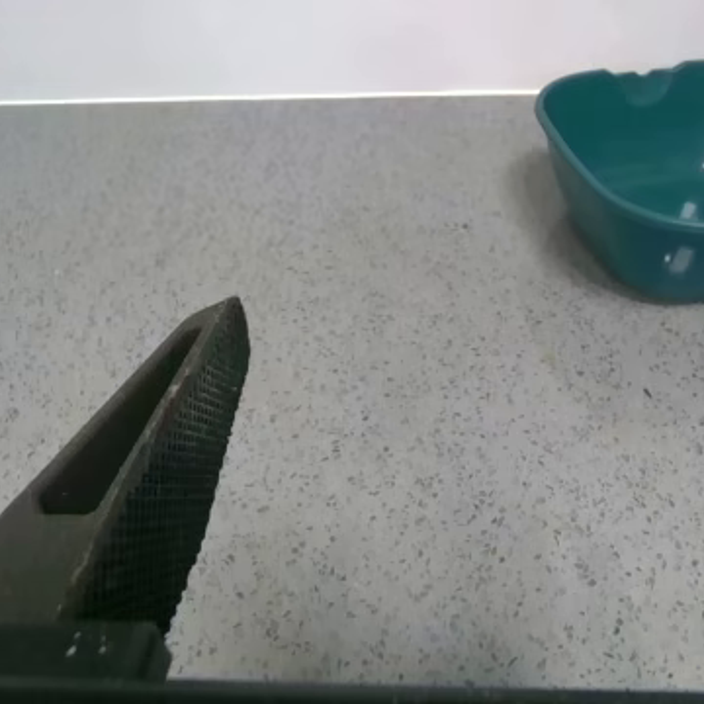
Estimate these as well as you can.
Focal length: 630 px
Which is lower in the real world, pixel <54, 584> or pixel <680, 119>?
It's pixel <680, 119>.
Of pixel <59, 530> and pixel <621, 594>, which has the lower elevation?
Pixel <621, 594> is lower.
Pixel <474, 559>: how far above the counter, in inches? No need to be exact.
Its height is 0 in.
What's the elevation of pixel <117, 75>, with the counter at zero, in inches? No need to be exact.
It's 1 in up.
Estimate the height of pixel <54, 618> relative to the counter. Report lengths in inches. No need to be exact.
Its height is 8 in.
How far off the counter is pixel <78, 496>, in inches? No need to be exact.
It's 8 in up.
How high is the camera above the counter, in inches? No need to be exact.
The camera is at 10 in.
